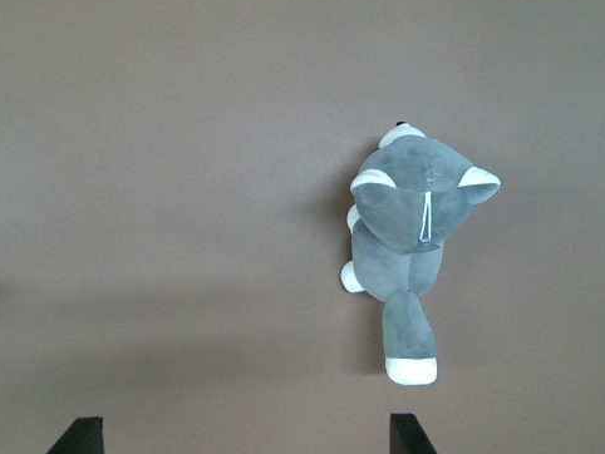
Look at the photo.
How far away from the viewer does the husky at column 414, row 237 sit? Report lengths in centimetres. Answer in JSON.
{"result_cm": 47.3}
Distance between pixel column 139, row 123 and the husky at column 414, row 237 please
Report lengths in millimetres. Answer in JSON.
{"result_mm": 351}
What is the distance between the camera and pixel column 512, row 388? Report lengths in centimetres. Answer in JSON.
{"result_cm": 62.8}
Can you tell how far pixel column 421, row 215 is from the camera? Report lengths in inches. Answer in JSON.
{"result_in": 18.1}
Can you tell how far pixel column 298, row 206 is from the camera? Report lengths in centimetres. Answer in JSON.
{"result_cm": 60.0}
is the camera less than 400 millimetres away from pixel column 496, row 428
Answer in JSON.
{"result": false}
